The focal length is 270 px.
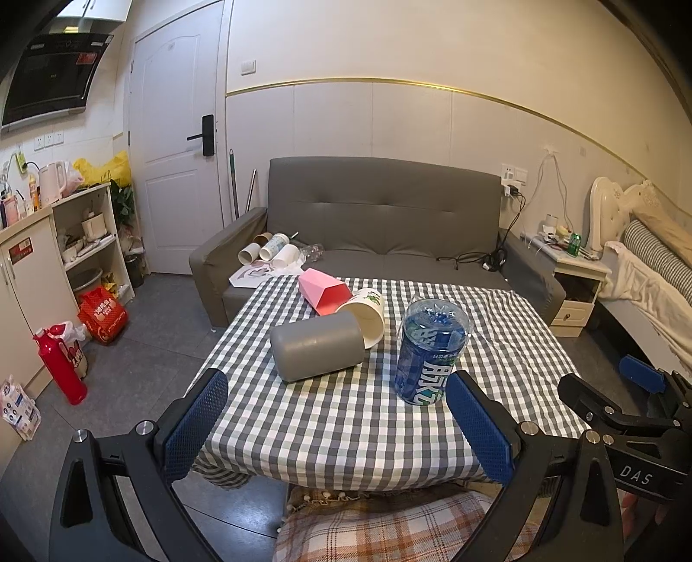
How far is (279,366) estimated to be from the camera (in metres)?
0.287

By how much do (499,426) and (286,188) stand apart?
4.318 feet

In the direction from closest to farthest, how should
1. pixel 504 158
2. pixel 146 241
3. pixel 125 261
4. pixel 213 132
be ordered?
pixel 504 158, pixel 213 132, pixel 125 261, pixel 146 241

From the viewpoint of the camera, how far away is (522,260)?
925 mm

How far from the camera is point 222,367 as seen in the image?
1.076 ft

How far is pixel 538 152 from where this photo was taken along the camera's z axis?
0.976 m

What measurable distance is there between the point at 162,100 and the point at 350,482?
2.020 m

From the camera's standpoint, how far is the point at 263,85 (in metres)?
1.041

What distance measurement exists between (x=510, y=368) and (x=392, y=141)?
1.181 metres

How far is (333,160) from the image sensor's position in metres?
1.145

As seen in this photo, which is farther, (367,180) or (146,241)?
(146,241)

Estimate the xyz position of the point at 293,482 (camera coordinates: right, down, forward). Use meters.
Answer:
(-0.046, 0.200, 0.233)

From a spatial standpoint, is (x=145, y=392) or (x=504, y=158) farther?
(x=504, y=158)

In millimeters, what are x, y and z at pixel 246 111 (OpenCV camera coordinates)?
(-482, -989, 1124)

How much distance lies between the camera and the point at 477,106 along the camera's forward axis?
944mm

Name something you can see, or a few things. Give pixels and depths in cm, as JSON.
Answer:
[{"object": "checked table", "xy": [346, 428], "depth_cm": 25.8}]

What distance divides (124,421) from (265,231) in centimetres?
111.4

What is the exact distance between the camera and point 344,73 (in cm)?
97.6
